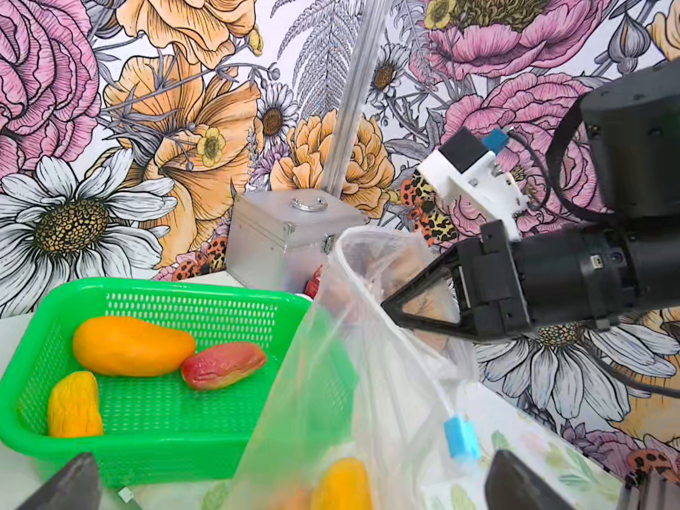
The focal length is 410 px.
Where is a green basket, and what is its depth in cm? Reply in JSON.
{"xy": [174, 435], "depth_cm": 37.7}
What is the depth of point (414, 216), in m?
0.875
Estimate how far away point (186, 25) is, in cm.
61.1
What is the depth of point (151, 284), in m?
0.581
